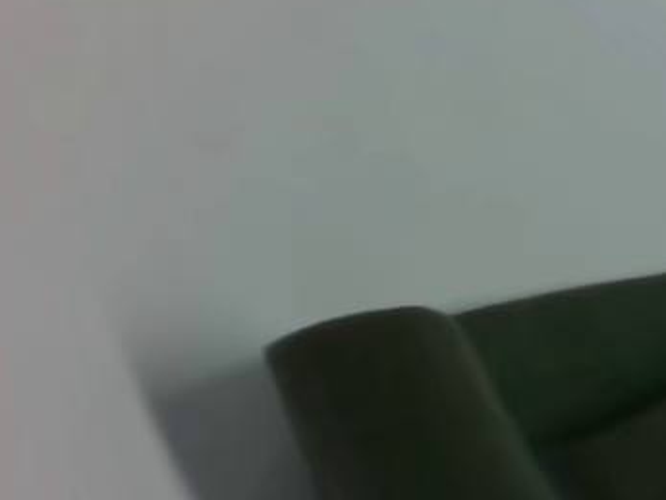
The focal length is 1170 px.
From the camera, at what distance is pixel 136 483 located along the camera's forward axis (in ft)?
0.669

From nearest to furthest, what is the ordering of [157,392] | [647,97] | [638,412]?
[157,392] → [638,412] → [647,97]

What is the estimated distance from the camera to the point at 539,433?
0.836 ft

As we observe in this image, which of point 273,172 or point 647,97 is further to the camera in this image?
point 647,97

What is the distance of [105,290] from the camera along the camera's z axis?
0.717ft

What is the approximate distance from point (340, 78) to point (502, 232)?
2.05 inches

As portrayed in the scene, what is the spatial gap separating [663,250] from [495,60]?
2.59 inches

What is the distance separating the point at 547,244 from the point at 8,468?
142mm

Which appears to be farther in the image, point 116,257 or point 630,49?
point 630,49

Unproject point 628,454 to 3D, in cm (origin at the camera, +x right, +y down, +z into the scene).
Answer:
(6.7, 4.6, 26.2)

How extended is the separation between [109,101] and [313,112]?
0.156ft

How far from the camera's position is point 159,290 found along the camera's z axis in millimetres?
224

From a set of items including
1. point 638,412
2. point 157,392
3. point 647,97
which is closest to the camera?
point 157,392

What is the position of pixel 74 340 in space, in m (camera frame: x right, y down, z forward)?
(-0.046, 0.016, 0.211)

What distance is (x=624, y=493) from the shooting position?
0.256m

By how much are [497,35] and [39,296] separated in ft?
0.492

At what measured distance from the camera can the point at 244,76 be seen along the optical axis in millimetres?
259

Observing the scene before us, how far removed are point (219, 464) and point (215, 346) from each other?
0.077 ft

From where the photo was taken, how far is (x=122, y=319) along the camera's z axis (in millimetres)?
217

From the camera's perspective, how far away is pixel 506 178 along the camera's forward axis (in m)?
0.286

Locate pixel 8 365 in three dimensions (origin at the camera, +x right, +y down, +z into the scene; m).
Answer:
(-0.055, 0.020, 0.203)

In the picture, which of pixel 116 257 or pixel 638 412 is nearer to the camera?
pixel 116 257

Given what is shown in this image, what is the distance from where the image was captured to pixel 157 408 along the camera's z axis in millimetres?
213
